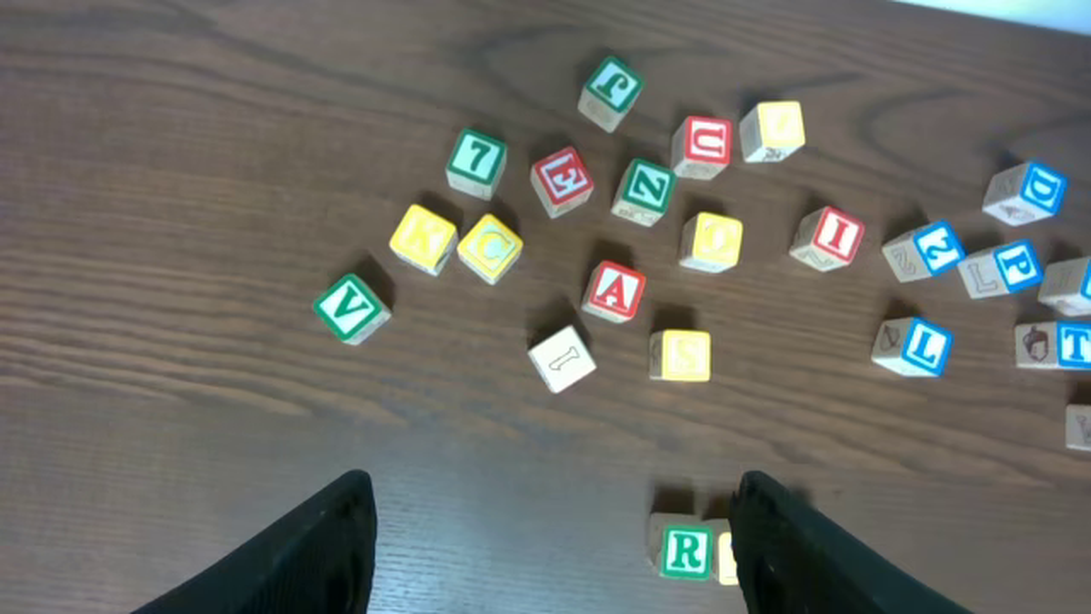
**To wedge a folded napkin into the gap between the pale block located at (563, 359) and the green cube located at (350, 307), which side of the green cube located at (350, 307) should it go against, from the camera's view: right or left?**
right

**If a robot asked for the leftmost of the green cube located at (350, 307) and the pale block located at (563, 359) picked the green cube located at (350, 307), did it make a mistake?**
no

